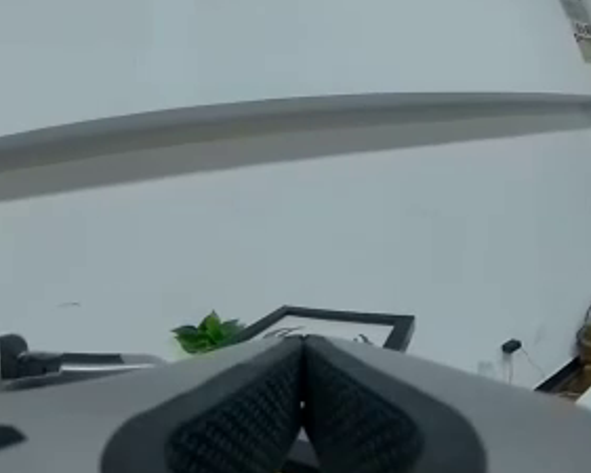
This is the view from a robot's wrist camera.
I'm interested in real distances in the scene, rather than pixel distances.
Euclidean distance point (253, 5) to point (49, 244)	106.7 centimeters
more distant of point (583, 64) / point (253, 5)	Point (583, 64)
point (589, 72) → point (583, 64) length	7.1 centimeters
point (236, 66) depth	87.9 centimeters
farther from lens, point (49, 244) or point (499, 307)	Point (499, 307)
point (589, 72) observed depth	132.7 centimeters
